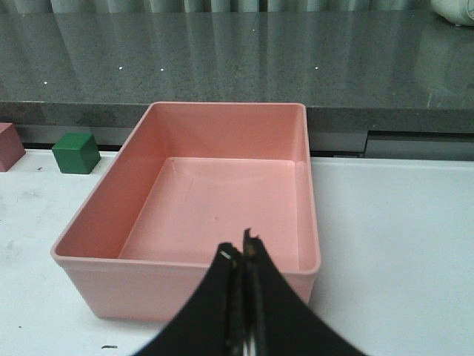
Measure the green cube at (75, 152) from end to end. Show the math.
Actual span ≈ 6.6 cm
Edge pixels: (75, 133), (75, 173)
Apparent span = 173 - 133 = 40 px
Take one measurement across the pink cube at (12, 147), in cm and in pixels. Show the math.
Actual span ≈ 7.0 cm
Edge pixels: (12, 124), (12, 165)
Apparent span = 165 - 124 = 41 px
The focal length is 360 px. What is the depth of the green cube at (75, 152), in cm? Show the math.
Depth = focal length * actual span / apparent span = 360 * 6.6 / 40 = 59.4 cm
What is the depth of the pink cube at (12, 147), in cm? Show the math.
Depth = focal length * actual span / apparent span = 360 * 7.0 / 41 = 61.5 cm
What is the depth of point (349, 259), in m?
0.44
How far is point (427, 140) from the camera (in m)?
0.59
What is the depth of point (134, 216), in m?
0.49
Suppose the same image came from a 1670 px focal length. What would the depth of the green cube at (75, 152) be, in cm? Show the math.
Depth = focal length * actual span / apparent span = 1670 * 6.6 / 40 = 275.6 cm
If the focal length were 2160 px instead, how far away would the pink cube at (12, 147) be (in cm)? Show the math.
Depth = focal length * actual span / apparent span = 2160 * 7.0 / 41 = 368.8 cm
